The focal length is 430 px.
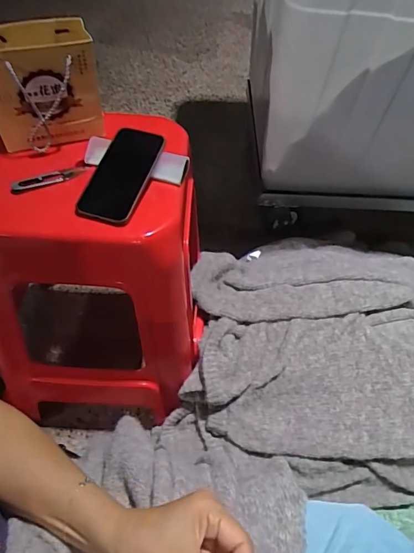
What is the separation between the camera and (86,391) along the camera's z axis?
31.13 inches

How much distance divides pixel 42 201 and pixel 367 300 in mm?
607

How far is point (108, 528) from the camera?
13.24 inches

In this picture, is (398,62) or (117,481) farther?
(398,62)

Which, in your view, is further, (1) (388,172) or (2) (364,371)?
(1) (388,172)

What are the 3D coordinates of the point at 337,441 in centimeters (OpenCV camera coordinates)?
(23.2, 29.2, 76.5)

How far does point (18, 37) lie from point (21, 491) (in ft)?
1.843

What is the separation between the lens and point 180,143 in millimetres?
711

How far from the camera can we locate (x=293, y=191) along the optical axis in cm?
108.1

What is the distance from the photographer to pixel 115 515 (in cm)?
34.3

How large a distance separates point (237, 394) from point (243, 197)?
2.135 feet

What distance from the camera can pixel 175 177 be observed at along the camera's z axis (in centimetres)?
61.6

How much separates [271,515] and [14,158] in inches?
22.56

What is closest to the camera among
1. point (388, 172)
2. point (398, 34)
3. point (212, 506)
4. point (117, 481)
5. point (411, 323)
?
point (212, 506)

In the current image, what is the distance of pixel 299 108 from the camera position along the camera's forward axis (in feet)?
2.953

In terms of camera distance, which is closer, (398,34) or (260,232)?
(398,34)

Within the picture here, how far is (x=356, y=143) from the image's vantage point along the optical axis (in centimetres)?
96.4

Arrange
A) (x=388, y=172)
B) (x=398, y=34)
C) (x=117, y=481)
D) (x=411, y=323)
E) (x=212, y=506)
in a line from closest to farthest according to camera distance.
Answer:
(x=212, y=506), (x=117, y=481), (x=398, y=34), (x=411, y=323), (x=388, y=172)

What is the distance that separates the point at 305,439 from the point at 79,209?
0.548 meters

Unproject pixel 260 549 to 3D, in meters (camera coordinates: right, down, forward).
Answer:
(0.056, 0.286, 0.451)

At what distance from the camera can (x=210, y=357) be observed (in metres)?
0.785

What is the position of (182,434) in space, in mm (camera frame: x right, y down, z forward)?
(-45, 296, 807)

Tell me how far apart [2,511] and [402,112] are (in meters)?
0.949
